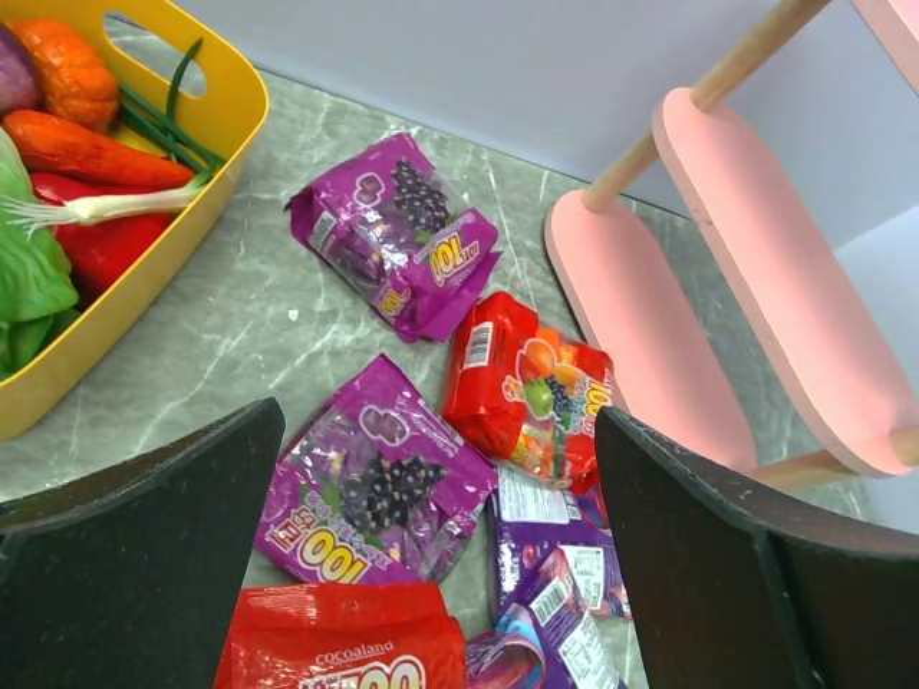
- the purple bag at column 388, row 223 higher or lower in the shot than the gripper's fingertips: Higher
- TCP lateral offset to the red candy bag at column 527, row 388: Right: 6 cm
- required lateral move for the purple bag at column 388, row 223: Left
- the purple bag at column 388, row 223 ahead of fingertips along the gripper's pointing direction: 29 cm
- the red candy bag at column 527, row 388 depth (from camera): 48 cm
